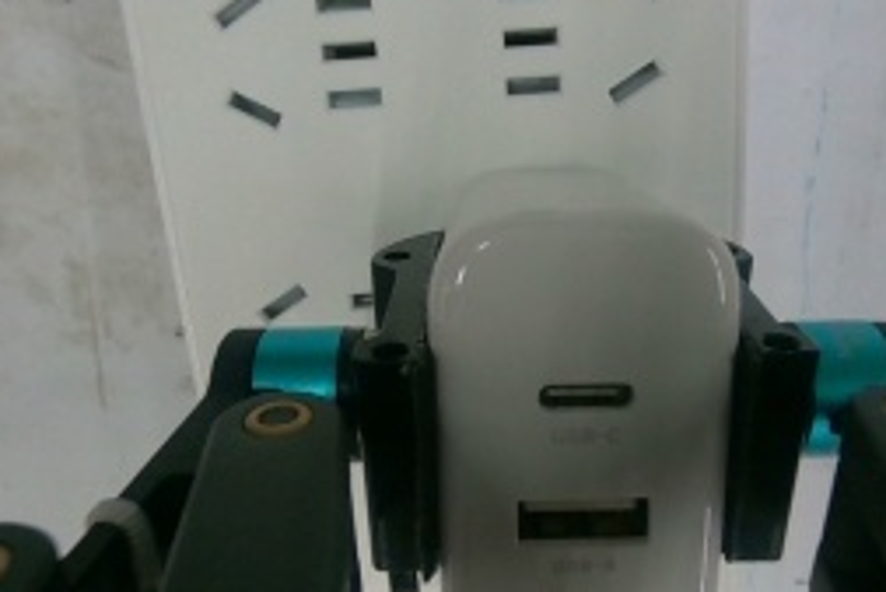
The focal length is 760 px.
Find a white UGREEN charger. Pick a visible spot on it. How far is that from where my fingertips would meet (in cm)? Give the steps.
Where the fingertips would meet: at (553, 383), depth ≈ 11.2 cm
White UGREEN charger: at (583, 296), depth ≈ 7.8 cm
Ahead = object depth - fingertip depth = 7.8 - 11.2 = -3.4 cm
Right of the fingertips ≈ 0.0 cm
Down from the fingertips ≈ -1.1 cm
Straight-line distance = √(ahead² + right² + down²) = √((-3.4)² + 0.0² + (-1.1)²) = 3.6 cm
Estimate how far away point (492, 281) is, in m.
0.078
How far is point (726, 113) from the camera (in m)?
0.107
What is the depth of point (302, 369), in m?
0.077
